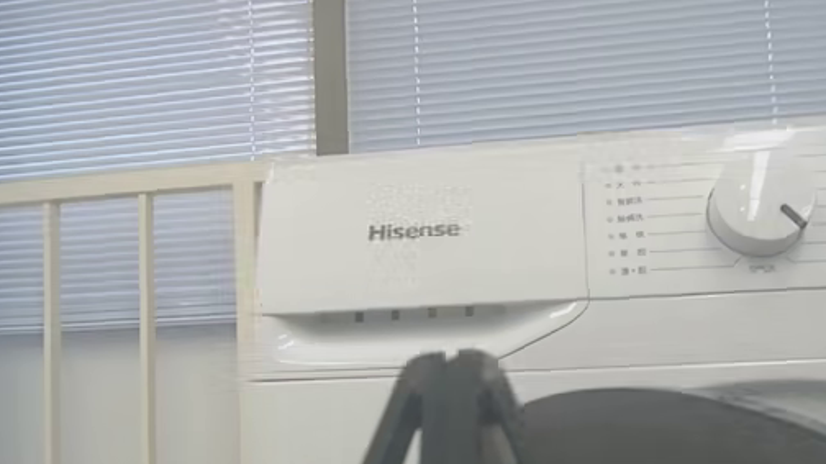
How wide should I open the fingers to get around the dial at (759, 205)?

4.9 cm

How far into the scene is the white railing at (220, 177), counting from the camera?

119.2 cm

